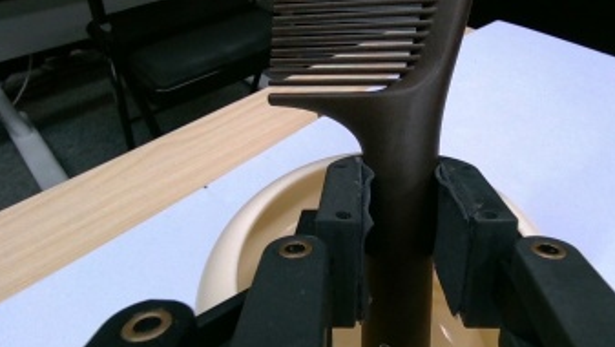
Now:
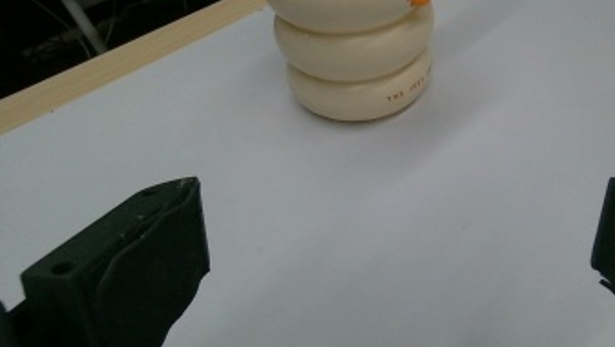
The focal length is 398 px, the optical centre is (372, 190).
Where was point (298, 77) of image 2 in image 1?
out of view
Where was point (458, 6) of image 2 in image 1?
hidden
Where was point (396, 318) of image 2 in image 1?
out of view
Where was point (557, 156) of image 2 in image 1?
out of view
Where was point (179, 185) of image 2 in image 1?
on the gripper
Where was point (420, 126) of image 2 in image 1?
out of view
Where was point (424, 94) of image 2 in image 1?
out of view
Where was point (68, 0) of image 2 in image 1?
out of view
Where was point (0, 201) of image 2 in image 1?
out of view
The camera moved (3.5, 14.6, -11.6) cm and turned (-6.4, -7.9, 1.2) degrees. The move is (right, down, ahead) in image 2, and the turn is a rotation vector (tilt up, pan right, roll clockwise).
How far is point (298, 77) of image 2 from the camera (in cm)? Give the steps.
Match in image 1: out of view, so can't triangulate
Depth: about 25.9 cm
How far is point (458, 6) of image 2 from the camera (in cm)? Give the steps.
Match in image 1: hidden, so can't triangulate
Depth: about 35.9 cm
